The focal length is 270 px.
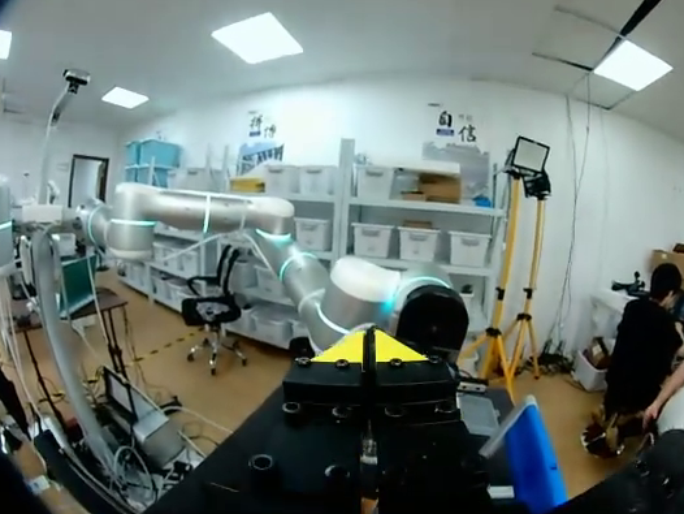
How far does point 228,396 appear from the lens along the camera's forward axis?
5.342 feet

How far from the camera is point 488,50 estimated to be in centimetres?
143.4

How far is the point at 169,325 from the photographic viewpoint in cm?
246.8

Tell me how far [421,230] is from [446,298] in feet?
5.295

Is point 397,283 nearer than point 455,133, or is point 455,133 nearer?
point 397,283

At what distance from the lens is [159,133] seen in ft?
10.791

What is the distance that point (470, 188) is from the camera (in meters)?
2.105

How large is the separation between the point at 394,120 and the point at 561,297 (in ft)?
7.481

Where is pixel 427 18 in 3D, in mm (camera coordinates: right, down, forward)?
(528, -1589, 1256)

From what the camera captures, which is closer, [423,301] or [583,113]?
[423,301]

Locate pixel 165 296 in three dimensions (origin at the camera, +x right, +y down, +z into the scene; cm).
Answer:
(-213.9, 51.0, 280.9)

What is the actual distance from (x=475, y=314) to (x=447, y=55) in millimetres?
2144

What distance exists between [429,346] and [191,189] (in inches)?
111.15

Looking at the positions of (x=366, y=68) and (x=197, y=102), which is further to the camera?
(x=197, y=102)

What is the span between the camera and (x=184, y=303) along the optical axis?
1.940 m

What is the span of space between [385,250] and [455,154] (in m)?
1.090

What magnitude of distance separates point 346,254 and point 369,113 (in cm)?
135.1

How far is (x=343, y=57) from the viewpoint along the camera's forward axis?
6.432 feet

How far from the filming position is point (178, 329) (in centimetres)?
242.0

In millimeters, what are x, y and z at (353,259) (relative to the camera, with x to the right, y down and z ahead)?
(18, 4, 446)

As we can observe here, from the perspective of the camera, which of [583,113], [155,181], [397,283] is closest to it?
[397,283]

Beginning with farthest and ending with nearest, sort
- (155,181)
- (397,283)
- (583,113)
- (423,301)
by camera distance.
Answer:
(155,181) > (583,113) > (397,283) > (423,301)

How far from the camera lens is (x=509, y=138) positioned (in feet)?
6.335
